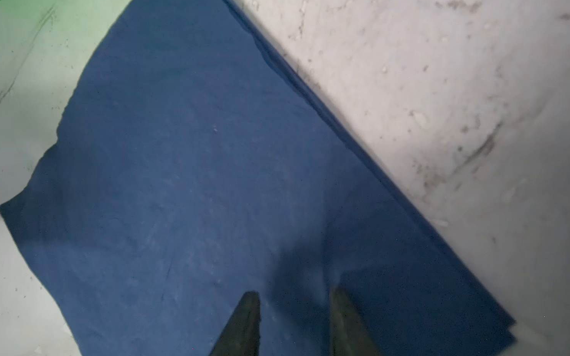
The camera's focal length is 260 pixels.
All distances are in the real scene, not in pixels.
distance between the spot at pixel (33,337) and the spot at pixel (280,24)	0.255 m
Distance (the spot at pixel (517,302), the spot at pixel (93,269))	0.192 m
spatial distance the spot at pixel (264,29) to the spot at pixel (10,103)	0.217 m
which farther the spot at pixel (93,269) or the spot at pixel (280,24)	the spot at pixel (93,269)
